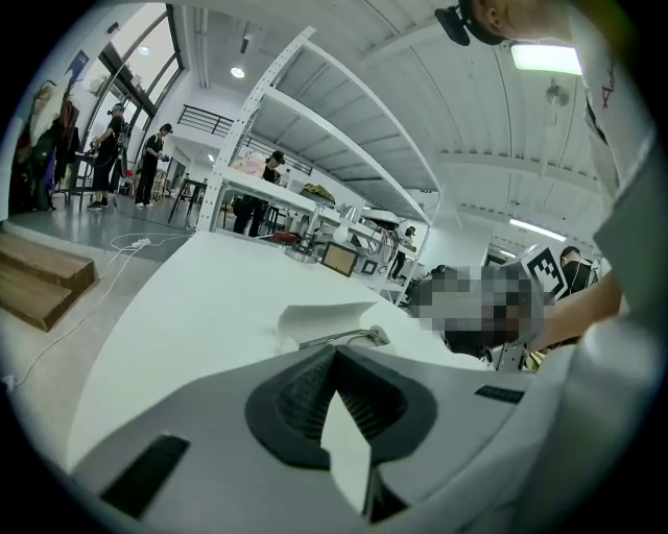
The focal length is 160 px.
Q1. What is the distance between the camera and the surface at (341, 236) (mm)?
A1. 508 mm

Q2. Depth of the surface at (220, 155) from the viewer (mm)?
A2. 460 mm

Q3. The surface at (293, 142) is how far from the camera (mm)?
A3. 925 mm

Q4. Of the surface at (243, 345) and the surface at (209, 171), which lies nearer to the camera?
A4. the surface at (243, 345)

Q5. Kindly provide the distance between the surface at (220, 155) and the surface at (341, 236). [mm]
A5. 570 mm

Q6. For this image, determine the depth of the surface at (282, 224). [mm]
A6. 5260 mm

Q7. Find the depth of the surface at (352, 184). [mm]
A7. 1396 mm

